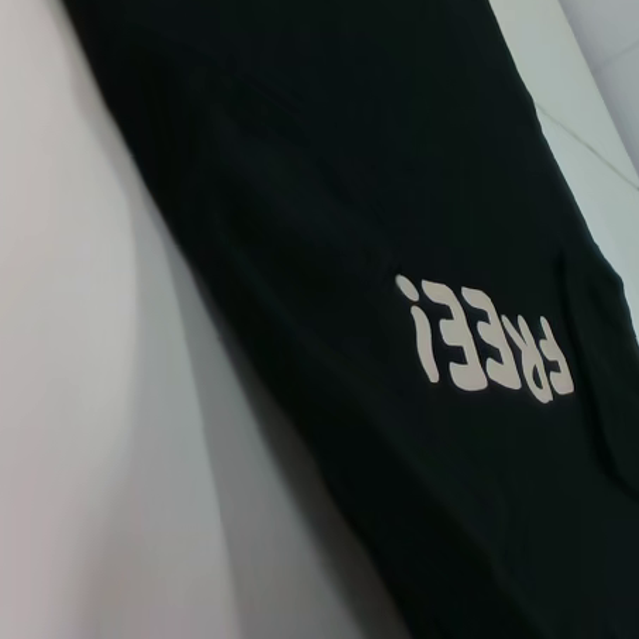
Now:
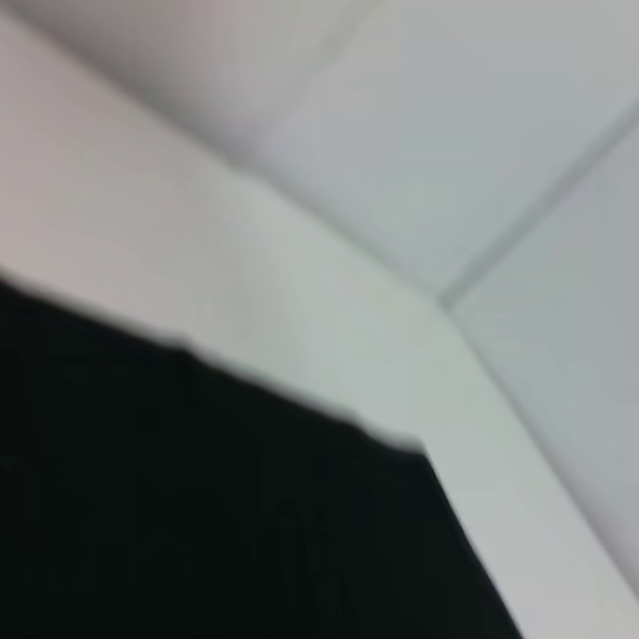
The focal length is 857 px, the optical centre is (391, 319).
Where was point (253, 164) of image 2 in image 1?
out of view
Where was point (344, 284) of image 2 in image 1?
out of view
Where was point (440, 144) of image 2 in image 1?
out of view
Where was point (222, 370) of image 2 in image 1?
out of view
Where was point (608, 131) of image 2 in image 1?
out of view
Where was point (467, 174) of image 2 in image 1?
out of view
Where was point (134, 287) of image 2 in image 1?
out of view
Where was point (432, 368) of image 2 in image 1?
out of view
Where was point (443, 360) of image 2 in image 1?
out of view
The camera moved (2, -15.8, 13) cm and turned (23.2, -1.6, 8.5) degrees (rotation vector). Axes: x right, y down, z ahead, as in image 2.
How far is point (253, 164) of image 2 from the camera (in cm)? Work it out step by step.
Same point in image 1: out of view, so can't triangulate
Depth by eye ≈ 95.1 cm
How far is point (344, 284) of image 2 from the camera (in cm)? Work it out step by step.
Same point in image 1: out of view, so can't triangulate
Depth by eye ≈ 97.3 cm
